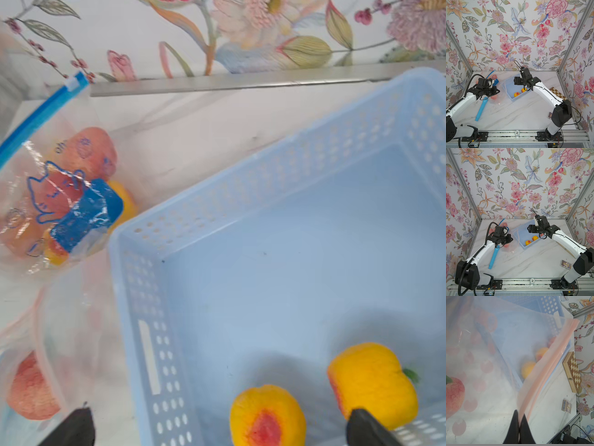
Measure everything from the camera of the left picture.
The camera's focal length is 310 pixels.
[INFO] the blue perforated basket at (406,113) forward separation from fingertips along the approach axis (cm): 25.4
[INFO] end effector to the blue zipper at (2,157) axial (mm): 277
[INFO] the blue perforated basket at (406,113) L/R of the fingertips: right
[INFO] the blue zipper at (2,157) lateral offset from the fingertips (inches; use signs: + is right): -9.2
